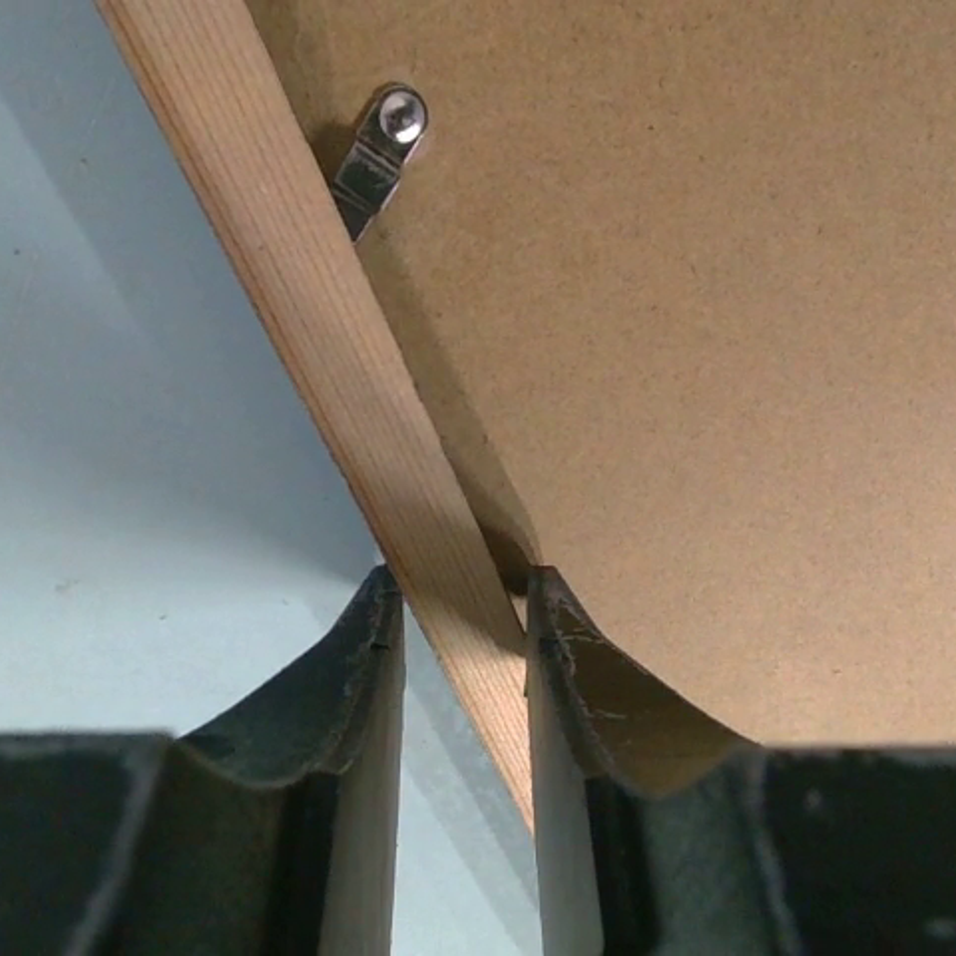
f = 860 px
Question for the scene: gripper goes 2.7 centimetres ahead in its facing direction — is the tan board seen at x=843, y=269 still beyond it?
yes
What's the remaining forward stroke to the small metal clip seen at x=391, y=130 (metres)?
The small metal clip seen at x=391, y=130 is 0.030 metres ahead.
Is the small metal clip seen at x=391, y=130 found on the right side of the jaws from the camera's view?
no
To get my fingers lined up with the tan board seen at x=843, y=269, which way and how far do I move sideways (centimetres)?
Roughly 6.4 centimetres right.
